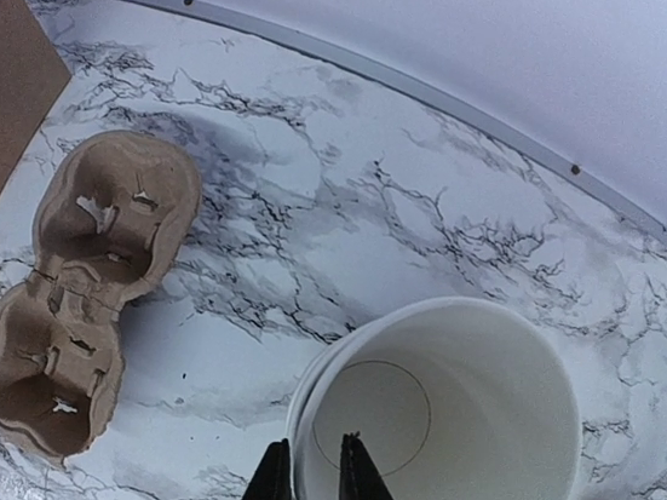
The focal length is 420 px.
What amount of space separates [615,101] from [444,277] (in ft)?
0.652

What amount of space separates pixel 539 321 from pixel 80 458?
342 mm

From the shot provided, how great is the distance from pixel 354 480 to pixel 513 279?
10.09 inches

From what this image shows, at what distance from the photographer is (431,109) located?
327 mm

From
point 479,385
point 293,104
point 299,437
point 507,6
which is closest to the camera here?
point 299,437

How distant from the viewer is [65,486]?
214 mm

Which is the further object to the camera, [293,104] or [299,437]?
[293,104]

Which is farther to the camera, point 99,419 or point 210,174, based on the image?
point 210,174

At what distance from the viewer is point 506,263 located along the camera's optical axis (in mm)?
297

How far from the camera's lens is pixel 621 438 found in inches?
10.55

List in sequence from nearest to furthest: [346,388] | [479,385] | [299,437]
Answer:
[299,437]
[479,385]
[346,388]

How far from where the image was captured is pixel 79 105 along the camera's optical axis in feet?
0.959

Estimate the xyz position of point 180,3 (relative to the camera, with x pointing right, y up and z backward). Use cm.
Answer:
(-14.5, 24.1, -33.9)

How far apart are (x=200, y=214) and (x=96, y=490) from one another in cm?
20.8

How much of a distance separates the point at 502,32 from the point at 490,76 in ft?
0.161

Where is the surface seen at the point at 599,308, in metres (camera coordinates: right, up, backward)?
(0.221, -0.048, -0.297)

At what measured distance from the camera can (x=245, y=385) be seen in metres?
0.252

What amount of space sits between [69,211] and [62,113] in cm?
12.0

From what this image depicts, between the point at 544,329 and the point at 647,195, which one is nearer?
the point at 544,329

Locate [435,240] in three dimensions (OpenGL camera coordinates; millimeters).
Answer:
(73, 7, -295)

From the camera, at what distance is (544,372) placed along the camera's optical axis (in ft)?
0.368

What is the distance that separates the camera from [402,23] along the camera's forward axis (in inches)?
11.73

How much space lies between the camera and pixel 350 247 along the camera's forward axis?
28.5 cm
